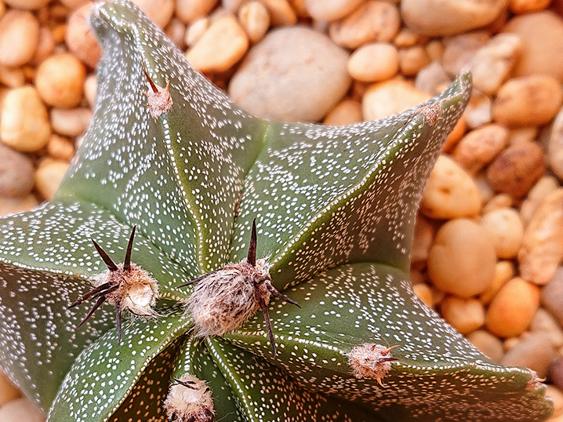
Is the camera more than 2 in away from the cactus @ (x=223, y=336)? yes
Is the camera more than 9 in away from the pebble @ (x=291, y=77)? no
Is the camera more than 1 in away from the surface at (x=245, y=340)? yes
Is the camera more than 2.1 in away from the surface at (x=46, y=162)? yes
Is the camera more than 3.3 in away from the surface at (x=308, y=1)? yes
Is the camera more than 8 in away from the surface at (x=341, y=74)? no
